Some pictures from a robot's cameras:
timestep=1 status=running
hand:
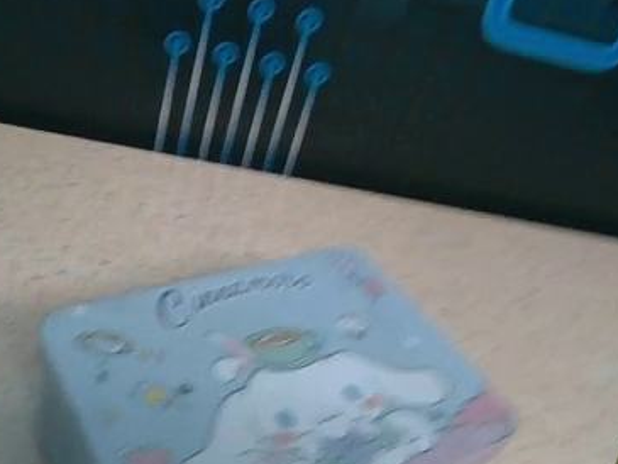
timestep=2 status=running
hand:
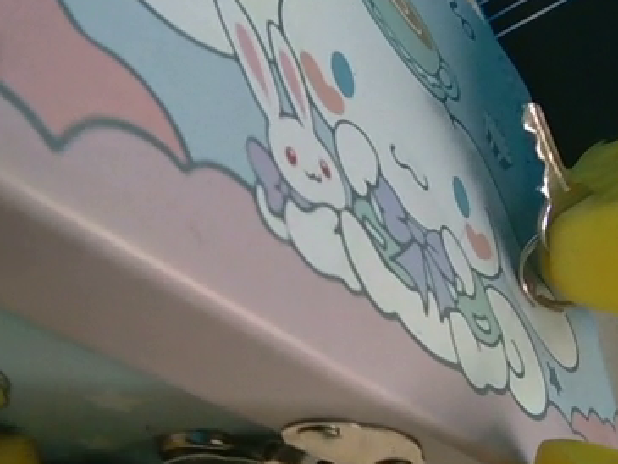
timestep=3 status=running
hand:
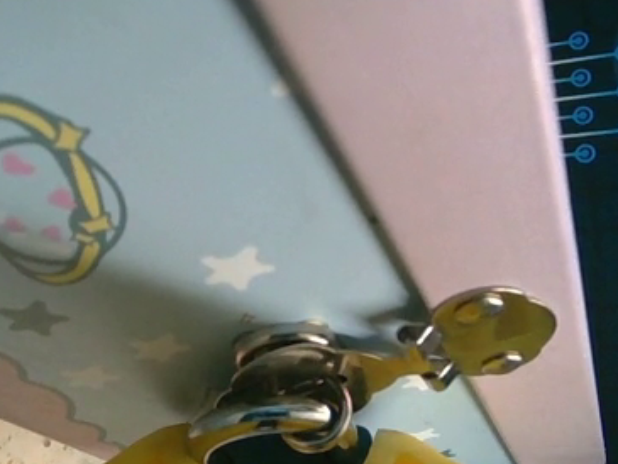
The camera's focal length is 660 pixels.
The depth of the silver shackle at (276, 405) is 7.4 centimeters.
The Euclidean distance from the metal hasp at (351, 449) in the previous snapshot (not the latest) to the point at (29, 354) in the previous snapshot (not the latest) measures 4.0 centimeters.
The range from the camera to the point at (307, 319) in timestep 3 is 7.4 centimeters.
